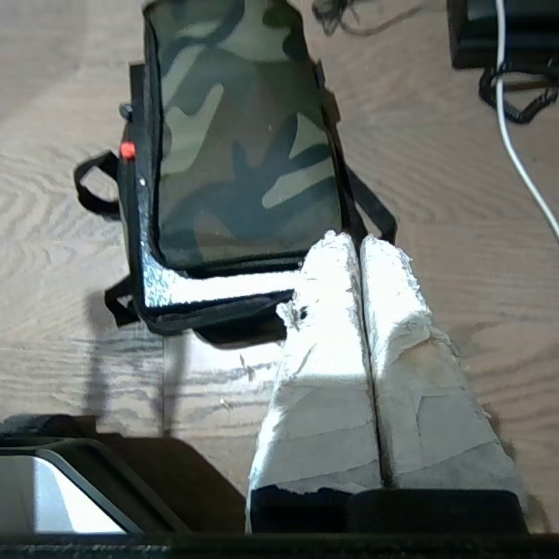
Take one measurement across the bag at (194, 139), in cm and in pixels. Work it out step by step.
Physical size ≈ 31.8 cm
Edges: (145, 33), (272, 307)
Apparent size = sqrt((272 - 145)^2 + (307 - 33)^2) = 302 px
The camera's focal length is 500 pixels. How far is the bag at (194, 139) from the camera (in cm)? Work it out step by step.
Distance from the camera = focal length * physical size / apparent size = 500 * 31.8 / 302 = 52.6 cm
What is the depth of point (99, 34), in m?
0.709
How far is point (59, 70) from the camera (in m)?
0.705
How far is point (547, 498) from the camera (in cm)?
59.8
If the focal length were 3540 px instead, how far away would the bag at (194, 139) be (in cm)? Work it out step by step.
Distance from the camera = focal length * physical size / apparent size = 3540 * 31.8 / 302 = 372.8 cm
